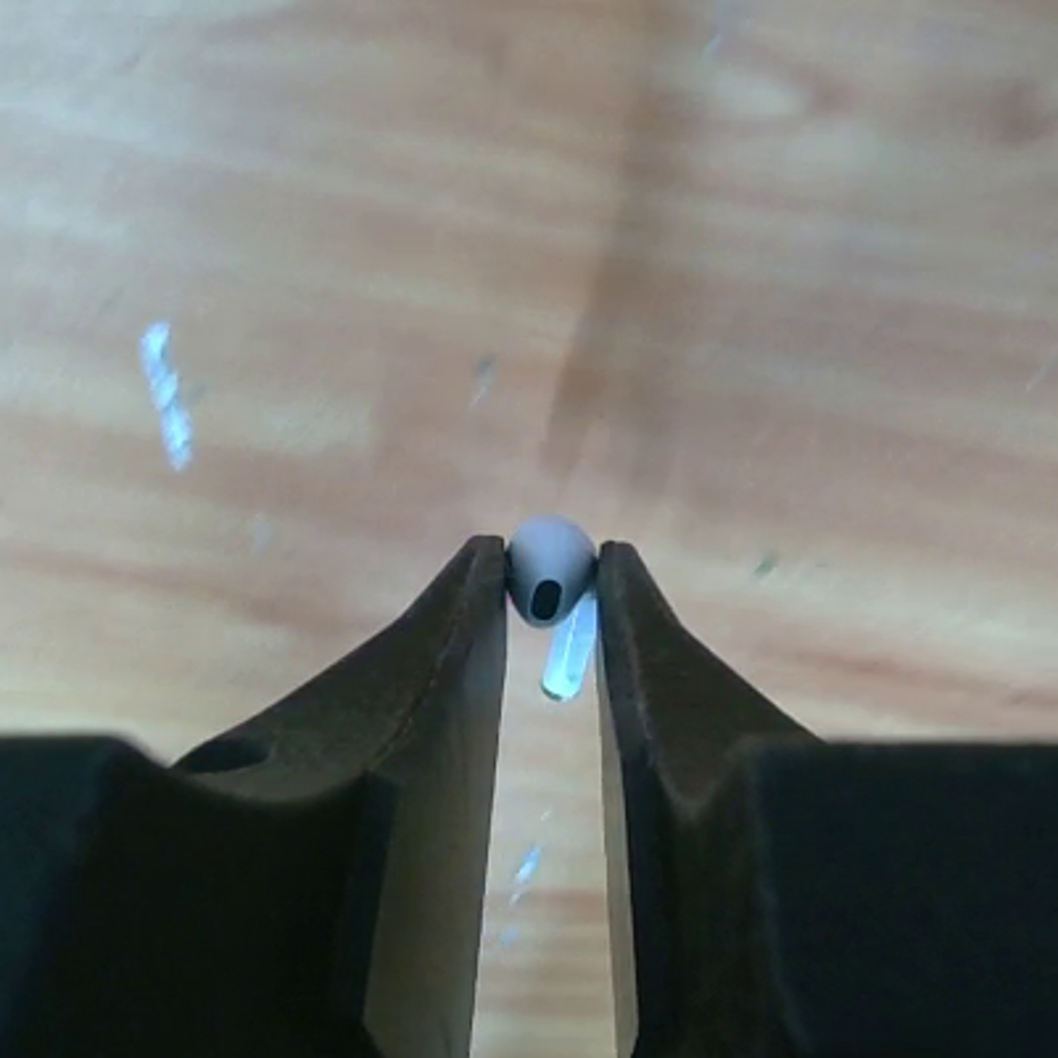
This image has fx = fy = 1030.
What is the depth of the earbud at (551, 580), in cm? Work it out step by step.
True size ≈ 1.5 cm
Opposite edges: (551, 515), (551, 623)
Apparent size = 623 - 515 = 108 px
Distance = focal length × true size / apparent size = 1030 × 1.5 / 108 = 14.3 cm
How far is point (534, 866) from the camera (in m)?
0.243
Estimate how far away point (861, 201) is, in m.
0.151
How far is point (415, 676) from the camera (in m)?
0.095
